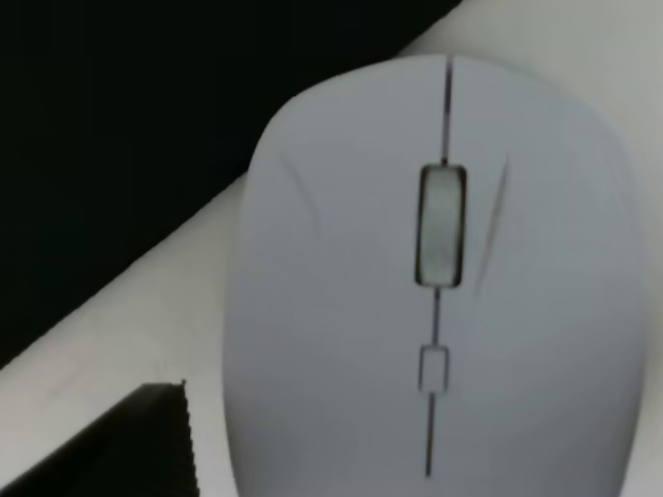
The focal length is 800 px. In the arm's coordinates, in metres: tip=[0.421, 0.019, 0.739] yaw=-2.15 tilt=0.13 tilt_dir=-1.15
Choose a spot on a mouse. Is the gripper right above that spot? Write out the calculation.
Mouse: at (436, 280)
Going straight down, the gripper lands at: (452, 402)
Error right in the picture ~ -0.003 m
Error up in the picture ~ 0.023 m
Picture right, in the arm's axes = (cos(yaw), sin(yaw)) = (cos(-2.15), sin(-2.15)) = (-0.547, -0.837)
Picture up, in the arm's axes = (-sin(yaw), cos(yaw)) = (0.837, -0.547)
Move = error right * picture right + error up * picture up = -0.003 * (-0.547, -0.837) + 0.023 * (0.837, -0.547) = (0.021, -0.010) m
Goal = tip + move = (0.421, 0.019) + (0.021, -0.010) = (0.442, 0.009) m
Distance to move = sqrt(0.021**2 + (-0.010)**2) = 0.023 m
Lined up (within 0.02 m)? 0.023 >= 0.02, so no
